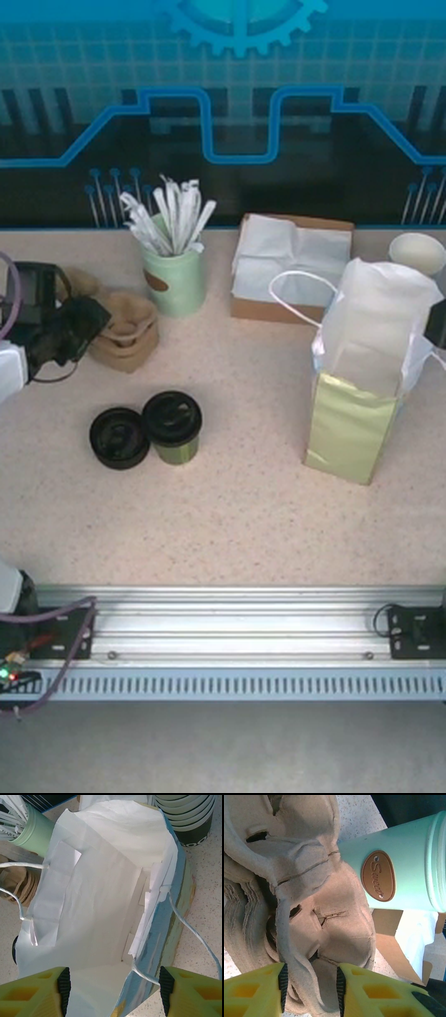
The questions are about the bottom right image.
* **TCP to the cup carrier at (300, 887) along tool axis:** 3 cm
